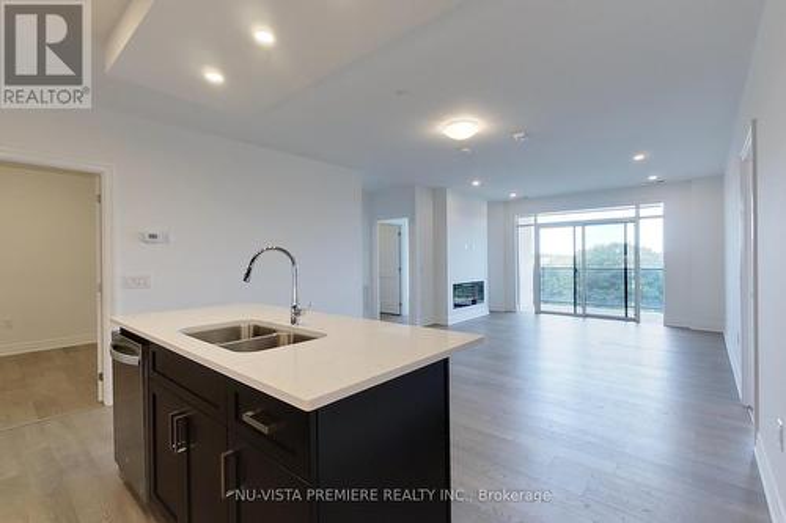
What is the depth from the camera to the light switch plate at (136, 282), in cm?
341.0
